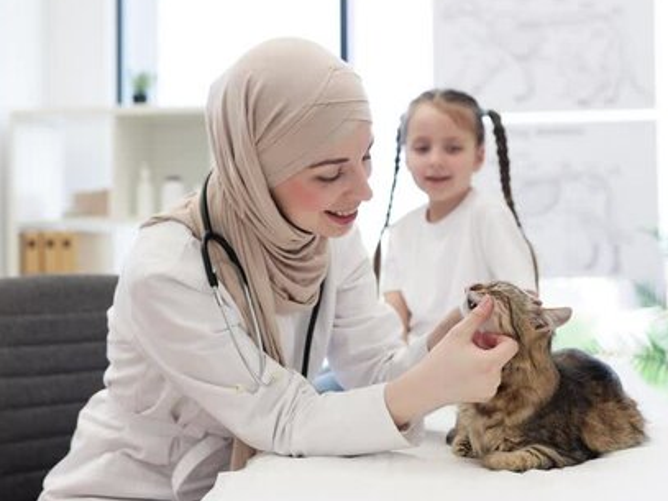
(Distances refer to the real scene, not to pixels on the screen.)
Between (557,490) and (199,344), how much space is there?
56cm

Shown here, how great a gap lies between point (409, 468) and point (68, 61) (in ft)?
13.3

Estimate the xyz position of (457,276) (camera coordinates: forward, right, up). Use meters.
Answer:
(2.61, 0.36, -0.08)

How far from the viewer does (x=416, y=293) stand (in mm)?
2712

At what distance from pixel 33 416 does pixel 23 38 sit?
3.07 metres

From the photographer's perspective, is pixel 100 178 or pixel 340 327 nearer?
pixel 340 327

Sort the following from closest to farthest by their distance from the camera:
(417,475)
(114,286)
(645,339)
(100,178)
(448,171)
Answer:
(417,475) < (114,286) < (448,171) < (645,339) < (100,178)

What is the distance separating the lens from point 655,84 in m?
4.29

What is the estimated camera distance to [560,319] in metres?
1.35

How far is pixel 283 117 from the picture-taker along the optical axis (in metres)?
1.40

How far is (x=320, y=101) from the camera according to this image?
1.39 metres

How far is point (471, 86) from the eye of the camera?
4401mm

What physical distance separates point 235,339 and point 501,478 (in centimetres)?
45

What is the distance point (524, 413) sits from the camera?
1.30 metres

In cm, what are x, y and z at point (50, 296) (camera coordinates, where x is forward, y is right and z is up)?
(201, -61, -10)

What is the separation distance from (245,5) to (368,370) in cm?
345

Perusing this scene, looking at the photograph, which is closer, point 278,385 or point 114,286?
point 278,385

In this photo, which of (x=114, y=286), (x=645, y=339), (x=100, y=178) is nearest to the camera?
(x=114, y=286)

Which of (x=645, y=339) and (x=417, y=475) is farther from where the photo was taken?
(x=645, y=339)

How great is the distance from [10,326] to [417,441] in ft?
3.17

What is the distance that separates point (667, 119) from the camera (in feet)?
14.1

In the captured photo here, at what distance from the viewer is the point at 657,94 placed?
14.2ft

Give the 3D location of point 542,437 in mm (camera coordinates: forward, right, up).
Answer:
(1276, 299, -269)
